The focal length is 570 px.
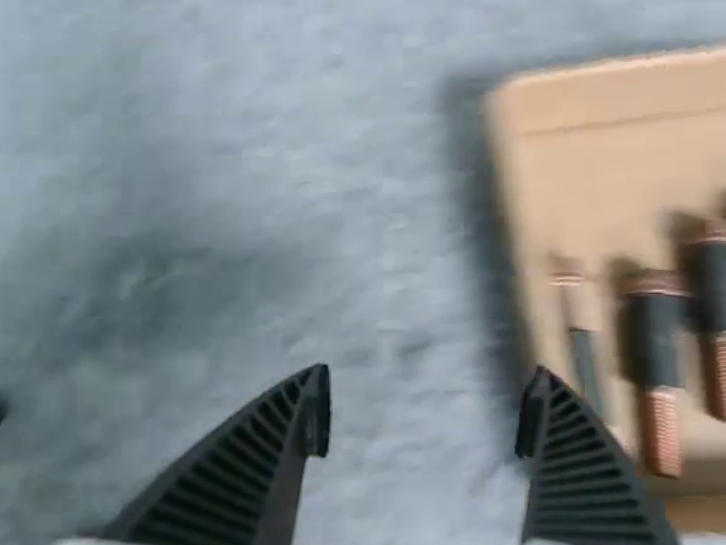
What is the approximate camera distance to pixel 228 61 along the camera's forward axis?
253 mm

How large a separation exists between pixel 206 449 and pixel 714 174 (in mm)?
220

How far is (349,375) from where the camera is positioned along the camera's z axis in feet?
0.726

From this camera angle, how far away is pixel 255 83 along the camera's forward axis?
0.820 ft

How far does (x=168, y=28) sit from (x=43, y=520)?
210 millimetres

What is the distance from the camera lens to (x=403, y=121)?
24.1cm

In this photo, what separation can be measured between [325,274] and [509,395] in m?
0.086

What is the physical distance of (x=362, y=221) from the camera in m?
0.233

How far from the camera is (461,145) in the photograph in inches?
9.32

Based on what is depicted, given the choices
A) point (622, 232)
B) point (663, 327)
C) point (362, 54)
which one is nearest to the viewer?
point (663, 327)

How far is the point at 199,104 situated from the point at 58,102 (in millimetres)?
63

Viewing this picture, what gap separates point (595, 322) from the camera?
21.6cm

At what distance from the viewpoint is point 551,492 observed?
0.285 ft

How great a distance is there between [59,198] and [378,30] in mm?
154

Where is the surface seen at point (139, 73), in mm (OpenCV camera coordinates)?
(-98, -87, 255)

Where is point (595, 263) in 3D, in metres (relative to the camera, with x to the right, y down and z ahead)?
(0.091, -0.004, 0.221)

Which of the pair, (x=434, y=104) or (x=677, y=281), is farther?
(x=434, y=104)

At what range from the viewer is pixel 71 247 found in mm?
241

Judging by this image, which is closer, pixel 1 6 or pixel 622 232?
pixel 622 232

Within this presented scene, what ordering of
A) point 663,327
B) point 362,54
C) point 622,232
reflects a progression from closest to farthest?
1. point 663,327
2. point 622,232
3. point 362,54

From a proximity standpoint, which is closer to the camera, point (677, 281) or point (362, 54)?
point (677, 281)

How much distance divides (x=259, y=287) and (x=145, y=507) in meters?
0.153

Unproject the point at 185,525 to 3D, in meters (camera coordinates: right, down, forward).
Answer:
(-0.025, 0.036, 0.081)
